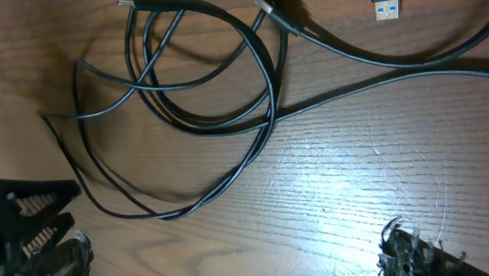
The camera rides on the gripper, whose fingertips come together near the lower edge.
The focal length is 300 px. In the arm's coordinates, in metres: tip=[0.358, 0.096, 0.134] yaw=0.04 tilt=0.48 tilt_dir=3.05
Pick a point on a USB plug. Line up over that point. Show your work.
USB plug: pixel (384, 6)
Spot straight below the gripper: (319, 140)
Gap right in the picture ~ 0.028 m
Gap up in the picture ~ 0.086 m
Picture right, in the arm's axes = (cos(yaw), sin(yaw)) = (cos(0.04), sin(0.04)) = (0.999, 0.040)
Picture up, in the arm's axes = (-sin(yaw), cos(yaw)) = (-0.040, 0.999)
Move = gap right * picture right + gap up * picture up = 0.028 * (0.999, 0.040) + 0.086 * (-0.040, 0.999) = (0.025, 0.087) m
Target = tip + move = (0.358, 0.096) + (0.025, 0.087) = (0.383, 0.183) m
Distance to move = sqrt(0.025**2 + 0.087**2) = 0.091 m
Lined up before the move (within 0.02 m)? 0.091 >= 0.02, so no
